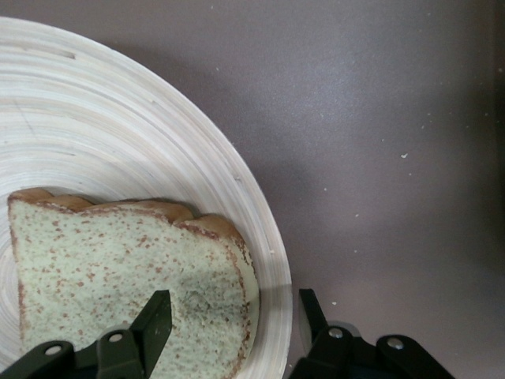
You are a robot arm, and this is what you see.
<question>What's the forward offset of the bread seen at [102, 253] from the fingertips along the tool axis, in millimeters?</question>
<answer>6 mm</answer>
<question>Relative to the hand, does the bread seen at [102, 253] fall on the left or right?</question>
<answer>left</answer>
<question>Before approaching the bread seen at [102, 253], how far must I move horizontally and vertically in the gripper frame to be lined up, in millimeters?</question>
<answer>left: 72 mm, up: 25 mm</answer>
